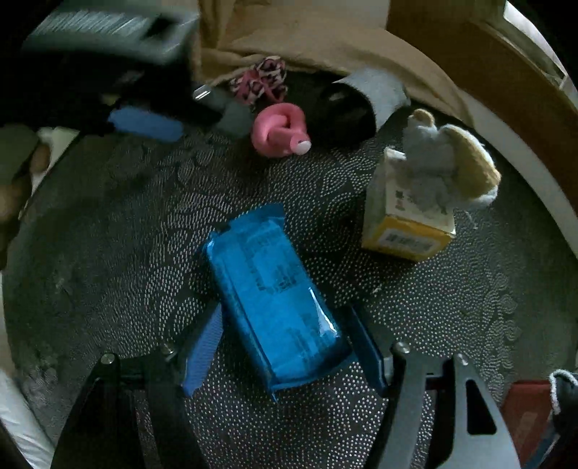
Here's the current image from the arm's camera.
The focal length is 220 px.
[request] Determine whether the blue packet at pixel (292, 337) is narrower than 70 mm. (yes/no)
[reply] yes
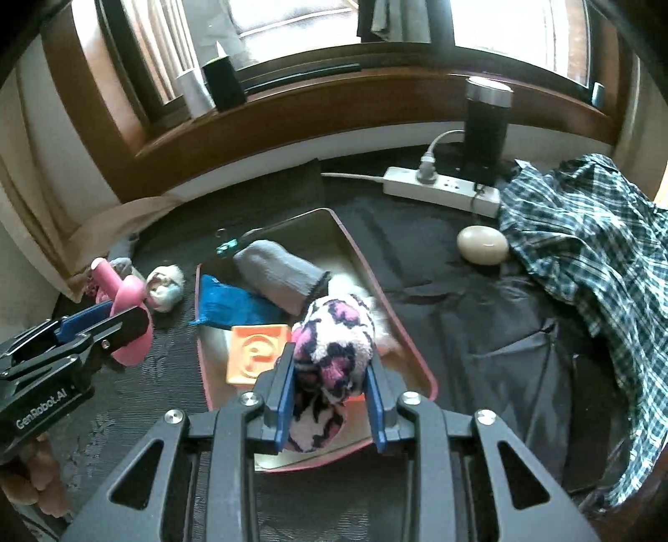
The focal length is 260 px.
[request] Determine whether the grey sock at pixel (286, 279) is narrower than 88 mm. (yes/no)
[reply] yes
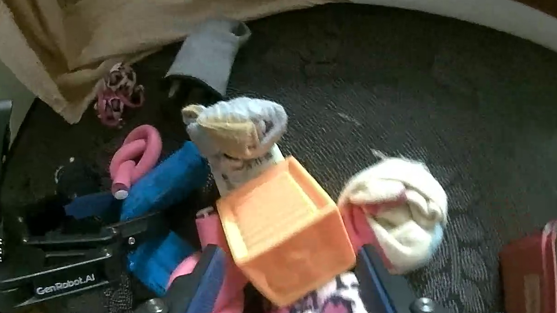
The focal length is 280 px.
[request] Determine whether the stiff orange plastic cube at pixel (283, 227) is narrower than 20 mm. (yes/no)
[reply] no
